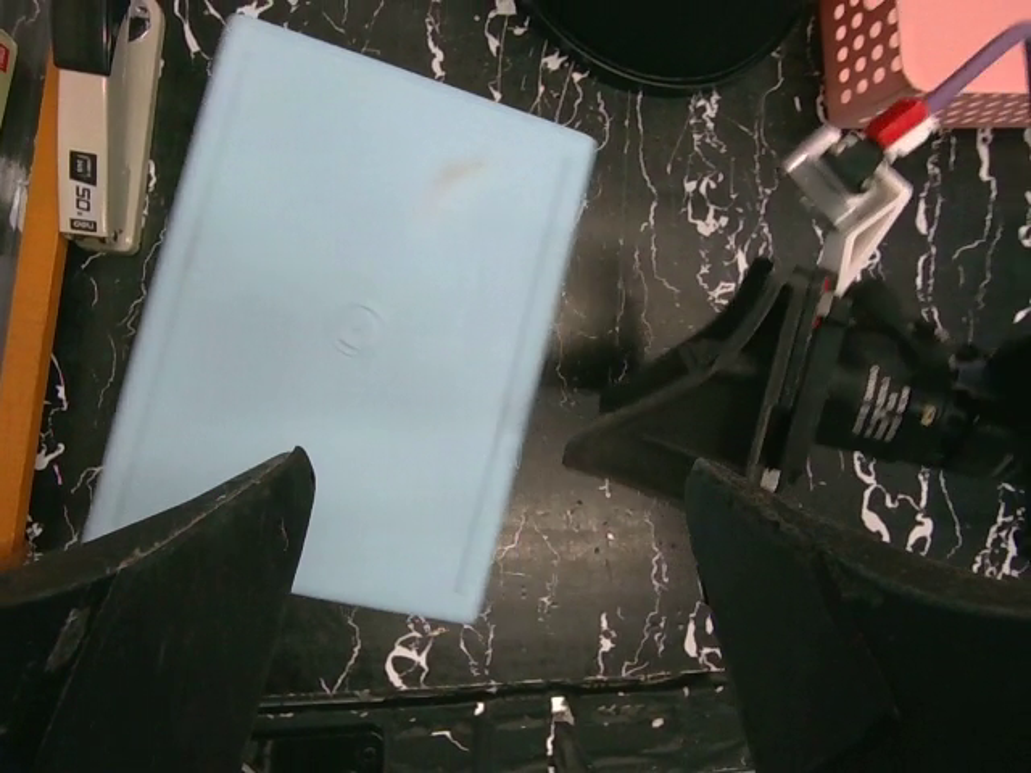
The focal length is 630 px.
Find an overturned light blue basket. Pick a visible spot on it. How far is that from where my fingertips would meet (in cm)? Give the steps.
Where the fingertips would meet: at (496, 471), depth ≈ 14.9 cm
Overturned light blue basket: at (340, 306), depth ≈ 30.8 cm
Ahead = object depth - fingertip depth = 30.8 - 14.9 = 15.9 cm
Right of the fingertips ≈ -7.8 cm
Down from the fingertips ≈ -6.0 cm
Straight-line distance = √(ahead² + right² + down²) = √(15.9² + (-7.8)² + (-6.0)²) = 18.7 cm
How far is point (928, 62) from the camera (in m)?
0.379
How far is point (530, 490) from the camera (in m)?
0.416
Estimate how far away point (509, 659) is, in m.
0.414
